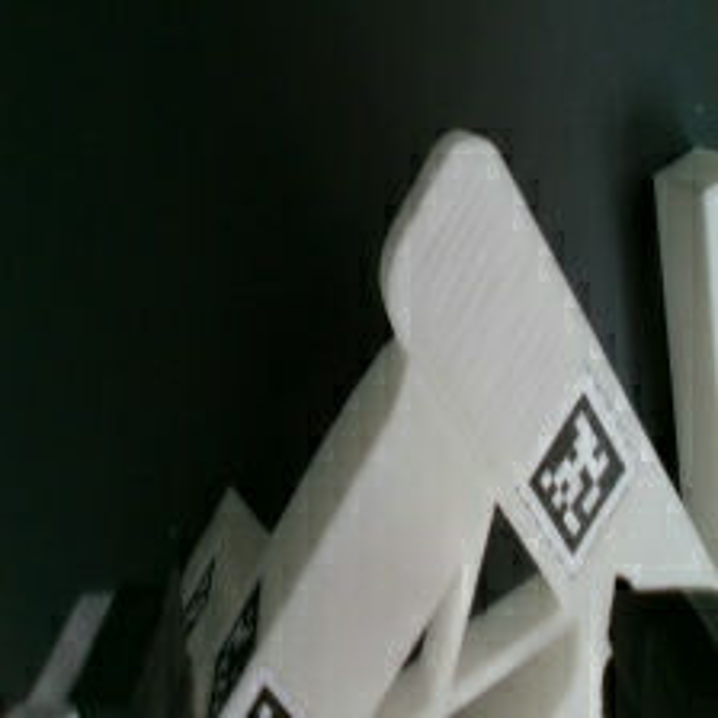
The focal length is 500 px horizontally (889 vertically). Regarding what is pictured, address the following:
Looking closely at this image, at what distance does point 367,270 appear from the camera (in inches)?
8.50

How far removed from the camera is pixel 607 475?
13.7cm

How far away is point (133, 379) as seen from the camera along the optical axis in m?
0.21

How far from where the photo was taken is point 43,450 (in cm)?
21.4

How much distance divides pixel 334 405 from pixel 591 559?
11.5 cm

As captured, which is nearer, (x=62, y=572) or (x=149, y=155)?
(x=149, y=155)

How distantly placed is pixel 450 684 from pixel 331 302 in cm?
10.4

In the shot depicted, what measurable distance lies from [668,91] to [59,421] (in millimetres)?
270

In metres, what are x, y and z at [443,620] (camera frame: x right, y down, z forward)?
(0.023, 0.043, 0.145)

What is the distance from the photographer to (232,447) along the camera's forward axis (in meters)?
0.22

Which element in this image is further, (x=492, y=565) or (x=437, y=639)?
(x=492, y=565)

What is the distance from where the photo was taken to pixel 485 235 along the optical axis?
0.12 m

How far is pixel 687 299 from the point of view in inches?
8.62

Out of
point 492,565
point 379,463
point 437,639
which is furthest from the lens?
point 492,565

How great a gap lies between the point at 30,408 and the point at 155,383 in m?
0.05

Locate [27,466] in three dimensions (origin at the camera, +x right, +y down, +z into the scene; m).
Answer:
(-0.142, 0.027, 0.214)

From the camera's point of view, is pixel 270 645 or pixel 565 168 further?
pixel 565 168

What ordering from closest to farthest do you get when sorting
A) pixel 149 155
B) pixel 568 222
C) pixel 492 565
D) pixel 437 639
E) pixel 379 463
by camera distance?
1. pixel 379 463
2. pixel 437 639
3. pixel 149 155
4. pixel 568 222
5. pixel 492 565

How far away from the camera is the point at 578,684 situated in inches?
5.58

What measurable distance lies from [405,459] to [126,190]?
0.454ft

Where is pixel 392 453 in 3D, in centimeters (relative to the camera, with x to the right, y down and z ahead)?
(0.7, 1.4, 12.2)

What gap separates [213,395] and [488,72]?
0.14 metres

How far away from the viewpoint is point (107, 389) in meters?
0.21
